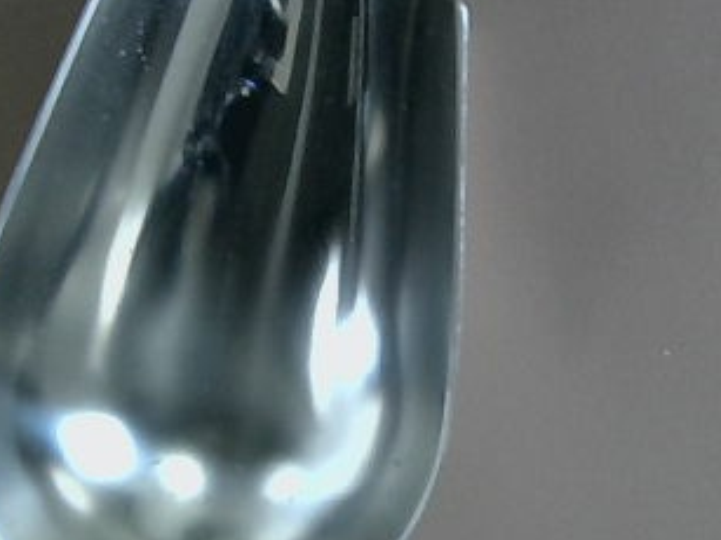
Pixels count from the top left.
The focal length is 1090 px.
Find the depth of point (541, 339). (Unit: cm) 24.2 centimeters
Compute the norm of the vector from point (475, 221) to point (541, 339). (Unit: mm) 30 millimeters
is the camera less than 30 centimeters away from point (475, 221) yep
